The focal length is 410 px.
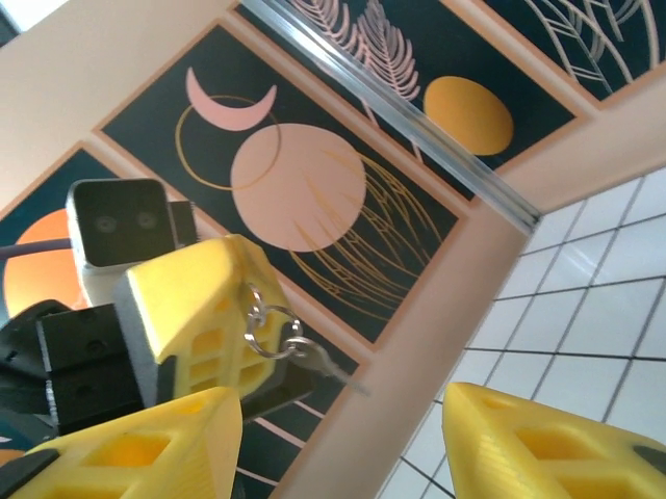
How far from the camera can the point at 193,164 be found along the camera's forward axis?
0.727 metres

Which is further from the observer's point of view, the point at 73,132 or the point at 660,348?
the point at 73,132

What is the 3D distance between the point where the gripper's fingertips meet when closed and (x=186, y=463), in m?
0.039

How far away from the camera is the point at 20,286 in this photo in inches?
24.92

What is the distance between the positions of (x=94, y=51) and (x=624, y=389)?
0.910 metres

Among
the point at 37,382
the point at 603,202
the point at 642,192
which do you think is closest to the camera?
the point at 37,382

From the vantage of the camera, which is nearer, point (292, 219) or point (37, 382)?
point (37, 382)

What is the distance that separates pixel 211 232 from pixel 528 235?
0.586 metres

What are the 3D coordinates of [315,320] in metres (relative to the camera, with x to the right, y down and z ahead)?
(-0.029, 0.117, 0.720)

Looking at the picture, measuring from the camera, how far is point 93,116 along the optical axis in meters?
0.701

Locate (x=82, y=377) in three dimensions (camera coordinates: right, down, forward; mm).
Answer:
(-97, 48, 157)

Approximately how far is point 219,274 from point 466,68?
0.669 meters

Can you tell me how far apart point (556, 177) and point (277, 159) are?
1.645ft

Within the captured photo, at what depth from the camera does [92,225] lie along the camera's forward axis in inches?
7.32

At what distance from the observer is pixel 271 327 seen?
142 millimetres

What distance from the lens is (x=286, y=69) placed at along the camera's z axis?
796 mm

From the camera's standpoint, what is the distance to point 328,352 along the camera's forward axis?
712 millimetres

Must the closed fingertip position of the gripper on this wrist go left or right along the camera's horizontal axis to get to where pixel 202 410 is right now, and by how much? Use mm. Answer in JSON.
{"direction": "left", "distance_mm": 27}

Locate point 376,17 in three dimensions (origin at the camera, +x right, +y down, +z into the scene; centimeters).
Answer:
(7.3, -40.0, 68.9)

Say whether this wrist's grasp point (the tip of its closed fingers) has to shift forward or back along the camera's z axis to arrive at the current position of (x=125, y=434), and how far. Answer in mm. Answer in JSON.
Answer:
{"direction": "back", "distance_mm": 23}

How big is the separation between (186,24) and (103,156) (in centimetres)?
29.9

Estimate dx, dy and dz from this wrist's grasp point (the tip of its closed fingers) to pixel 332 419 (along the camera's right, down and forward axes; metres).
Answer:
(-0.002, 0.244, 0.595)

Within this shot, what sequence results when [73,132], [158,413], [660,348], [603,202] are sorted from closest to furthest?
1. [158,413]
2. [660,348]
3. [603,202]
4. [73,132]

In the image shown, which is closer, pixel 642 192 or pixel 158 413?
pixel 158 413

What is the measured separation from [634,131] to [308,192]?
50.9 cm

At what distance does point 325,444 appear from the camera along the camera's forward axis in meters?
0.676

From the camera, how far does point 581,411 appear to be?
0.396 meters
